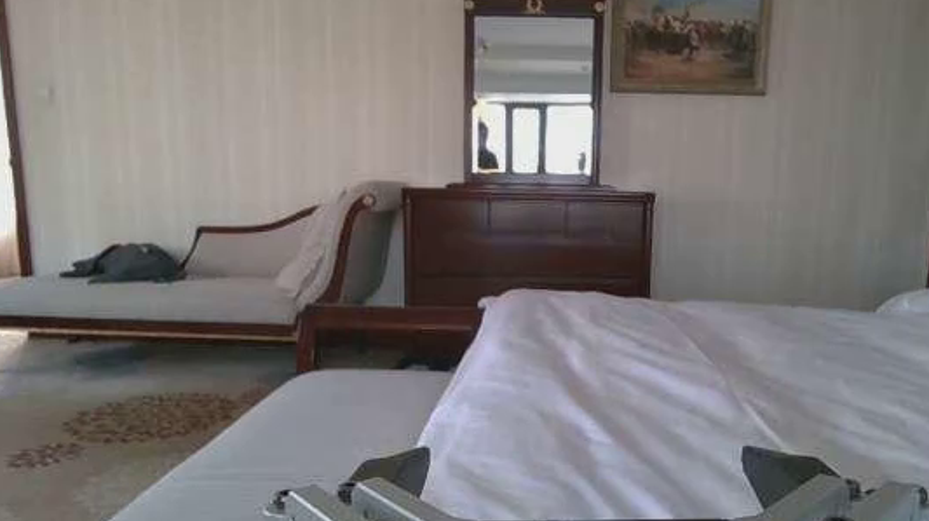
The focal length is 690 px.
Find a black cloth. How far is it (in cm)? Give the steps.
Pixel: (122, 263)
Opposite edges: (72, 263), (178, 263)
Span in pixels = 178 - 72 = 106 px
Physical span: about 52.6 cm
Depth = focal length * physical span / span in pixels = 690 * 52.6 / 106 = 342.4 cm
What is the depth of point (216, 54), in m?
3.50
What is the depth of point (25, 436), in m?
2.35
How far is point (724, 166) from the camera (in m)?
3.60
